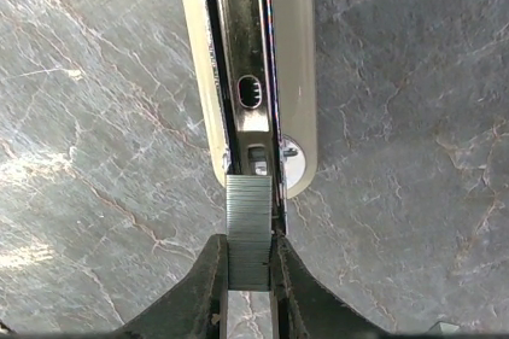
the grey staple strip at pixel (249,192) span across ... 1.2 cm.
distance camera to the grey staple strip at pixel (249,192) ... 13.0 cm.
